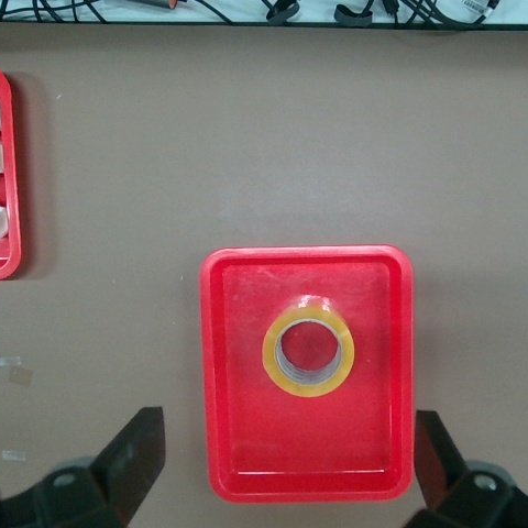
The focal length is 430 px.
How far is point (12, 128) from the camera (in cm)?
52.8
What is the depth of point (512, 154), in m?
0.546
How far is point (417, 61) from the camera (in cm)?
53.8
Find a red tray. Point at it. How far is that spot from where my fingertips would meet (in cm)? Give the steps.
Where the fingertips would meet: at (293, 420), depth ≈ 16.4 cm
Red tray: at (219, 374), depth ≈ 55.0 cm
Ahead = object depth − fingertip depth = 55.0 − 16.4 = 38.6 cm
Right of the fingertips ≈ -12.2 cm
Down from the fingertips ≈ 8.1 cm
Distance = √(ahead² + right² + down²) = √(38.6² + (-12.2)² + 8.1²) = 41.3 cm
